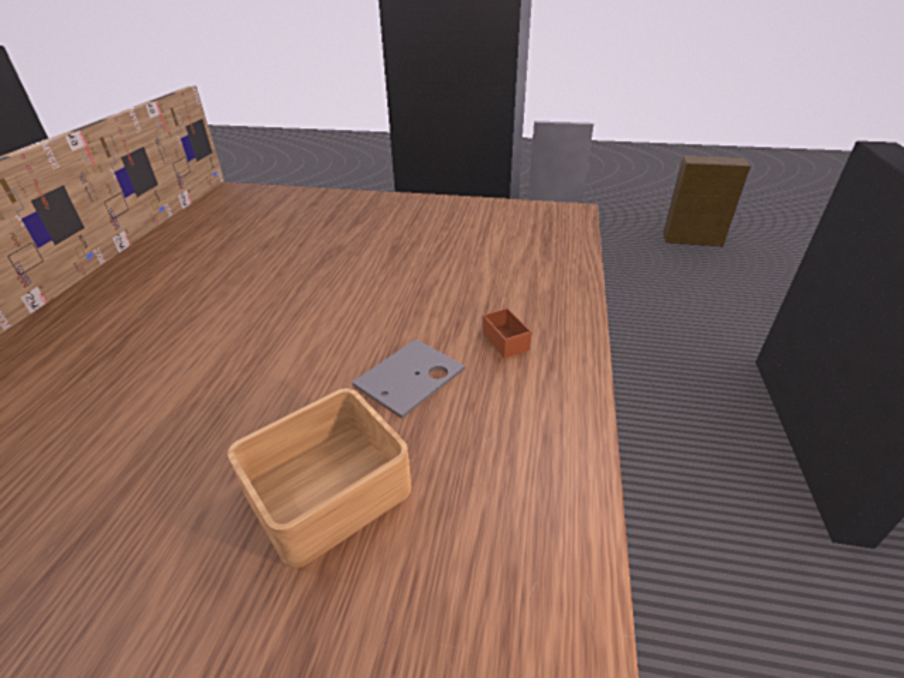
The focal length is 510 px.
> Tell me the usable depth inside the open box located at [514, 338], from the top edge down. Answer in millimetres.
36
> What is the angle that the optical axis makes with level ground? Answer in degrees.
38
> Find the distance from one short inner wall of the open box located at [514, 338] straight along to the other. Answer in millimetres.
72
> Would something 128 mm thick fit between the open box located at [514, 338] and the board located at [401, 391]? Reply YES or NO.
NO.
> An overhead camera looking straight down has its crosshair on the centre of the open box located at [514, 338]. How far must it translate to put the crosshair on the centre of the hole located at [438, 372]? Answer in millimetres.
141
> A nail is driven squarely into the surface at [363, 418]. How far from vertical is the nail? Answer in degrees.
89
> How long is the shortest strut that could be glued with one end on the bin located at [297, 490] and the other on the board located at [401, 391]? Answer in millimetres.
49
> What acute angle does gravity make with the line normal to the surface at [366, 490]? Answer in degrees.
89
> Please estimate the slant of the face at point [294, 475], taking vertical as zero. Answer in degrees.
90
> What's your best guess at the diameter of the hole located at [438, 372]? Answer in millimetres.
31
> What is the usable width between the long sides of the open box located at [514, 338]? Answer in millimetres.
45
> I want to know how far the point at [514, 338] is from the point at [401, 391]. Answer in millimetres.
199
